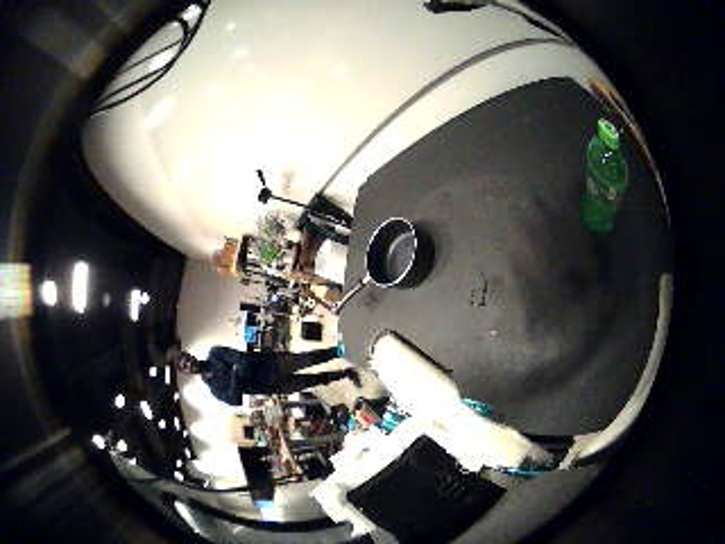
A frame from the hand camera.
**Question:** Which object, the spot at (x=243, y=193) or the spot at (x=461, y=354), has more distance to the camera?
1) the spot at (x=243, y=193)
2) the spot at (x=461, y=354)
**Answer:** 1

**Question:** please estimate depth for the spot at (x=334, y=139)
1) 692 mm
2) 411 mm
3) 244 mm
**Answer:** 1

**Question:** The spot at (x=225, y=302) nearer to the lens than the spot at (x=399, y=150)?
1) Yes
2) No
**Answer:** 2

